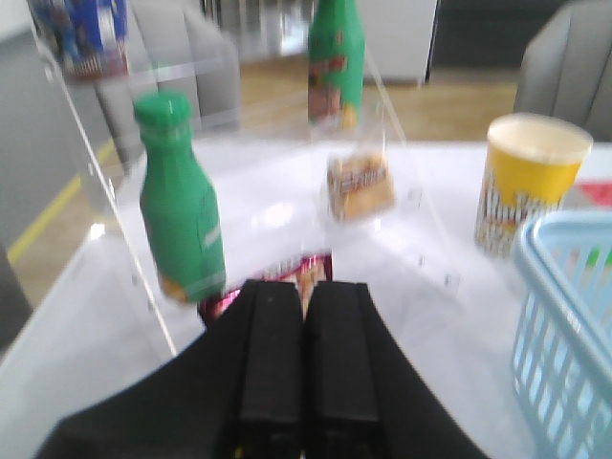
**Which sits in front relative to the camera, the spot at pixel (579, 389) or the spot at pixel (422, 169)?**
the spot at pixel (579, 389)

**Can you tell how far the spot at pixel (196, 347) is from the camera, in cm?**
8.4 cm

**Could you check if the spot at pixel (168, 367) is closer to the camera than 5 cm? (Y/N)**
N

